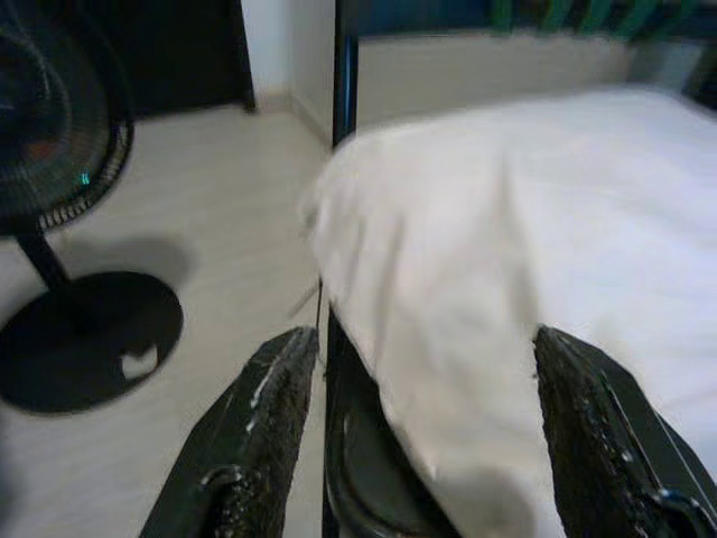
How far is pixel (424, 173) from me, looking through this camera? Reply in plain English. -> 0.282 m.
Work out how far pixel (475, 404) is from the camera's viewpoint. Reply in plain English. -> 0.199 m from the camera.
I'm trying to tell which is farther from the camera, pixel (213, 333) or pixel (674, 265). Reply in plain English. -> Pixel (213, 333) is further away.
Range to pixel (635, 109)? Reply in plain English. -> Roughly 0.326 m from the viewpoint.
